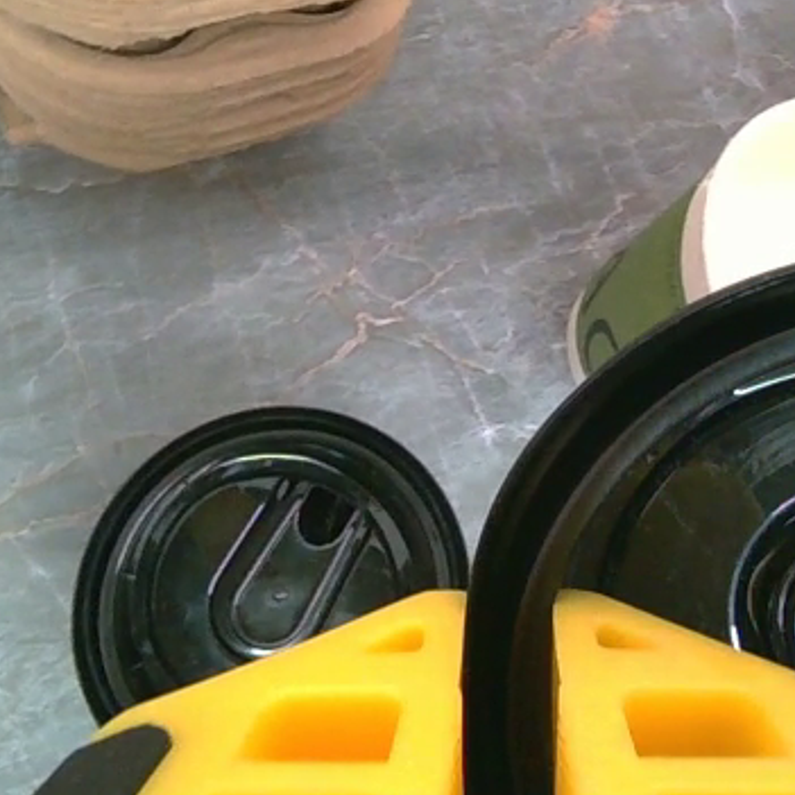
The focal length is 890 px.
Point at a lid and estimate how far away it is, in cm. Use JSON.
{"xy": [277, 524], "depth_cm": 22.0}
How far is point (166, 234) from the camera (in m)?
0.269
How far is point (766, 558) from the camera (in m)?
0.104
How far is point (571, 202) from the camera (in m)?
0.319
